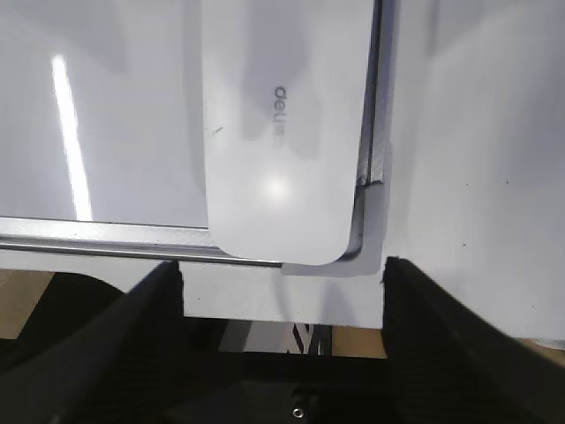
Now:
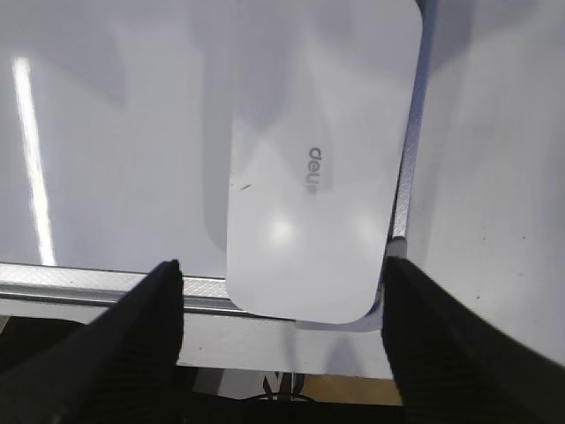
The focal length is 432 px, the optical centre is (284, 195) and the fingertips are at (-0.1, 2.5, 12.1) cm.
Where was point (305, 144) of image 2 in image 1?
[270, 84]
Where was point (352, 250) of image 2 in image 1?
[323, 190]
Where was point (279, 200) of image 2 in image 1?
[250, 144]
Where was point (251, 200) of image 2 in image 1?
[224, 145]
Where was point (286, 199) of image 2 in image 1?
[256, 141]
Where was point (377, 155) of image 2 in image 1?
[339, 93]
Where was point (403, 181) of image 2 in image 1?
[377, 125]
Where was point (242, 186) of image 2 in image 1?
[215, 129]
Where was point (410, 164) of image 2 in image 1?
[384, 108]
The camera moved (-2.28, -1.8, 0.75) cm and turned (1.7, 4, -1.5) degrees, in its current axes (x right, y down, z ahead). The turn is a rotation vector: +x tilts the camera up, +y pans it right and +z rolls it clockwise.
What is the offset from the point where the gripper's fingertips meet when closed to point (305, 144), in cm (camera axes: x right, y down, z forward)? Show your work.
In image 1: (270, 84)
Lens distortion: small
Corrected for the turn = (270, 84) rotated by (-1.7, -4, 1.5) degrees = (243, 96)
Parallax in x = 243 - 305 = -62 px
Pixels from centre = 243 - 284 = -41 px
Depth = (focal length * move right - pixels from centre * move ahead) / parallax = (432 * (-2.28) - (-41) * 0.75) / (-62) = (-984.96 - (-30.75)) / (-62) = -954.21 / (-62) = 15.4 cm
Right of the camera = (x - centre x) * depth / focal length = (305 - 284) * 15.4 / 432 = 0.7 cm
Down from the camera = (y - centre y) * depth / focal length = (144 - 195) * 15.4 / 432 = -1.8 cm
Offset = (right, down, depth) - fingertips = (0.7, -1.8, 15.4) - (-0.1, 2.5, 12.1) = (0.8, -4.3, 3.3) cm
If I closed now, would that point be between the fingertips? no
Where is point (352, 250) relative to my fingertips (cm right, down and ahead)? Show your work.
In image 1: (323, 190)
Lens distortion: small
Corrected for the turn = (323, 190) rotated by (-1.7, -4, 1.5) degrees = (293, 203)
Parallax in x = 293 - 352 = -59 px
Pixels from centre = 293 - 284 = 9 px
Depth = (focal length * move right - pixels from centre * move ahead) / parallax = (432 * (-2.28) - 9 * 0.75) / (-59) = (-984.96 - 6.75) / (-59) = -991.71 / (-59) = 16.8 cm
Right of the camera = (x - centre x) * depth / focal length = (352 - 284) * 16.8 / 432 = 2.6 cm
Down from the camera = (y - centre y) * depth / focal length = (250 - 195) * 16.8 / 432 = 2.1 cm
Offset = (right, down, depth) - fingertips = (2.6, 2.1, 16.8) - (-0.1, 2.5, 12.1) = (2.7, -0.4, 4.7) cm
If I closed now, would that point be between the fingertips? no
